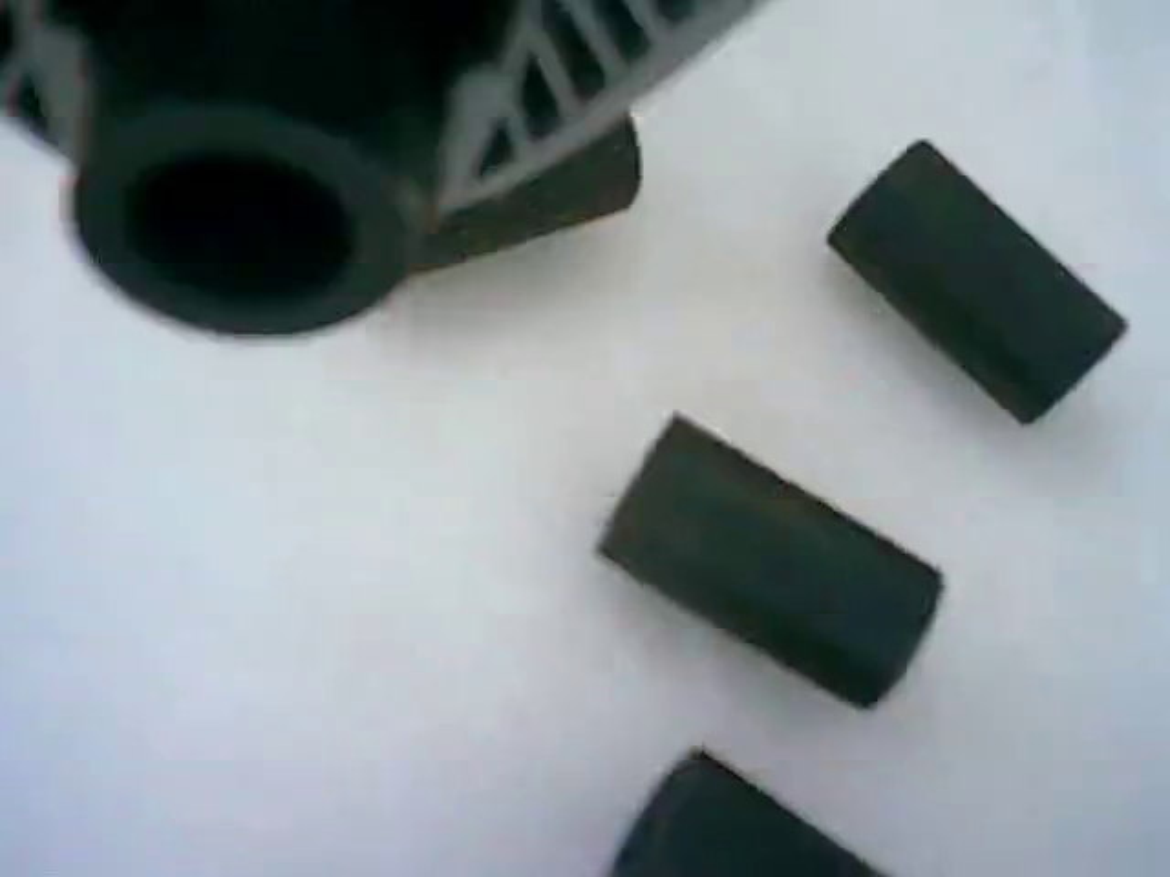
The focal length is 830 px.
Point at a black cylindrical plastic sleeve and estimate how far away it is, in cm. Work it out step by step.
Position in the image: (924, 236)
Edges: (872, 186), (1079, 377)
Size in the image = sqrt((1079 - 872)^2 + (377 - 186)^2) = 282 px
Real size ≈ 5.9 cm
Distance = focal length * real size / size in the image = 830 * 5.9 / 282 = 17.4 cm
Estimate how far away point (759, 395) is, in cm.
22.3
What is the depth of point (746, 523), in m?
0.171
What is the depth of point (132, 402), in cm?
24.1
